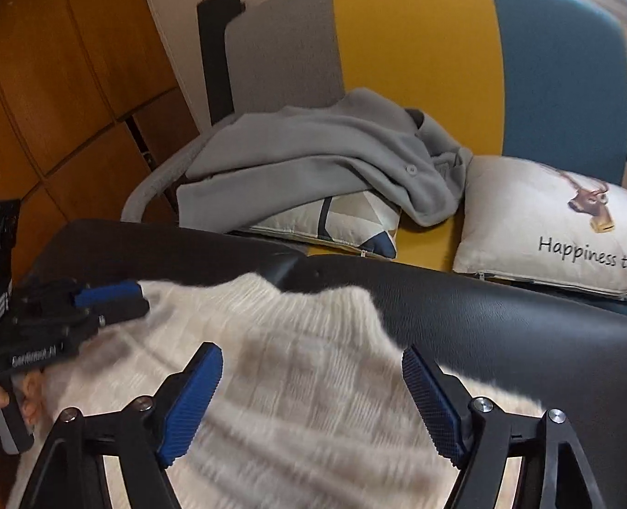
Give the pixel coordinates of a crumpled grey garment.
311,158

